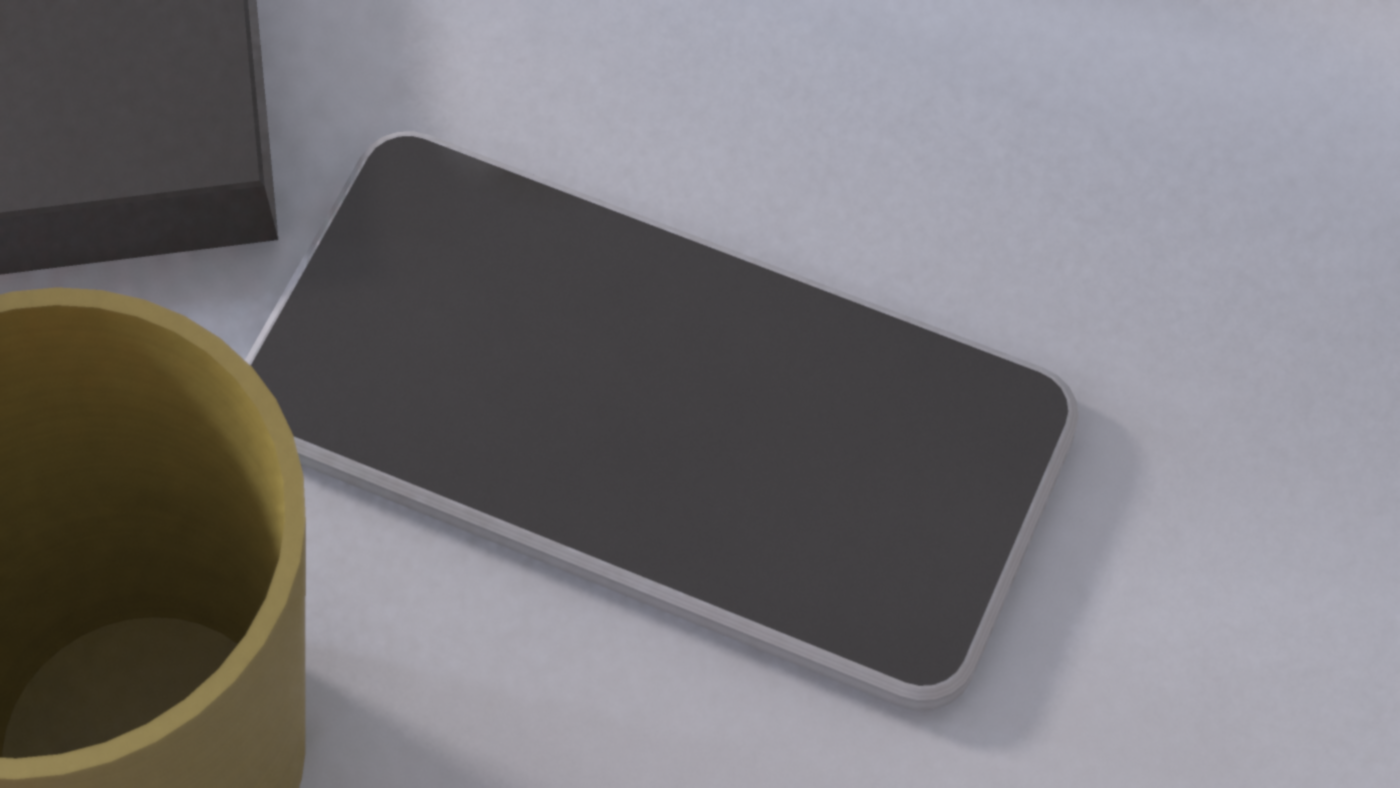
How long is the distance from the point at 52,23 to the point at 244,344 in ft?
0.232

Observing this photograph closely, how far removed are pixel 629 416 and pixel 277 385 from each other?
0.210ft

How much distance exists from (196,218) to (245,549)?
0.290ft

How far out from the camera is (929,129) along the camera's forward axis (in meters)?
0.591

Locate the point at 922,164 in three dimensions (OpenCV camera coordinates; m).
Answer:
(0.042, -0.044, 0.587)

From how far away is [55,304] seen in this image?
1.520 feet

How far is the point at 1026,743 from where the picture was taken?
1.754 feet

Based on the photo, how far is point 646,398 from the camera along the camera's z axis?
0.556 meters

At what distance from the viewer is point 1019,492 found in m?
0.547

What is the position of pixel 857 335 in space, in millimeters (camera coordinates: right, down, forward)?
(29, -11, 561)

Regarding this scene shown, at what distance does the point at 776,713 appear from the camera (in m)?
0.537

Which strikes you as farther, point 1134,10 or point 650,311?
point 1134,10

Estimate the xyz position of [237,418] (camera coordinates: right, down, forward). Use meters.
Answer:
(-0.070, 0.004, 0.468)

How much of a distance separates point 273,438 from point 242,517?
45 mm

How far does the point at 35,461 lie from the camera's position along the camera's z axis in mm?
496

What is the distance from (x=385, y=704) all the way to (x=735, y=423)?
0.080 m

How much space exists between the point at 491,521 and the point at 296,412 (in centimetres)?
4.2

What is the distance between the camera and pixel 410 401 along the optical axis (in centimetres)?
55.6

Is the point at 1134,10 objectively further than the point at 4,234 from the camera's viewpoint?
Yes

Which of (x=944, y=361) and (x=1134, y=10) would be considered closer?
(x=944, y=361)

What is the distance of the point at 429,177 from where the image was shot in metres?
0.577
